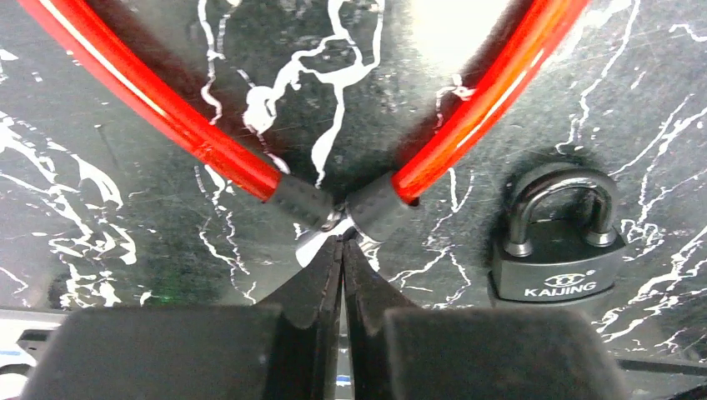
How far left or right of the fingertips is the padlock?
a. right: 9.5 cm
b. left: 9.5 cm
a.
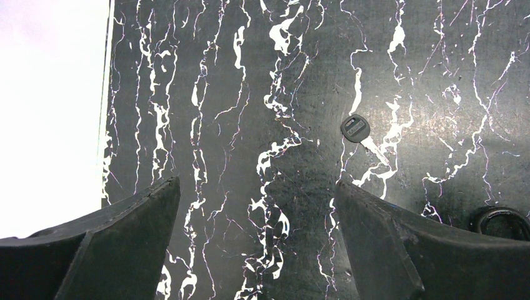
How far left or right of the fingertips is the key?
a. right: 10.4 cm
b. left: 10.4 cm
a.
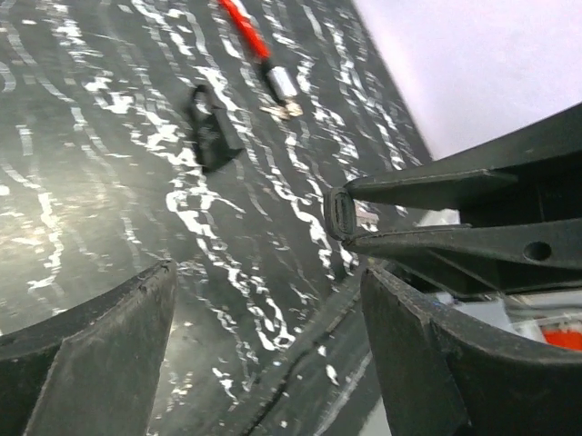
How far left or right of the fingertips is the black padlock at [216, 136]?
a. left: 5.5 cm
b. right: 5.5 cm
a.
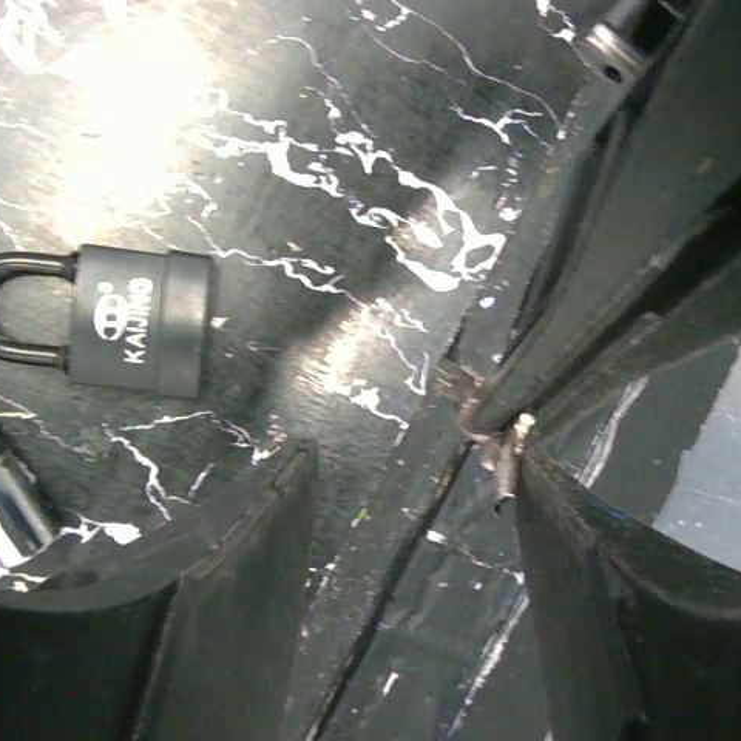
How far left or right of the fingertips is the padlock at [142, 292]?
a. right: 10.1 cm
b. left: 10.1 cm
b.
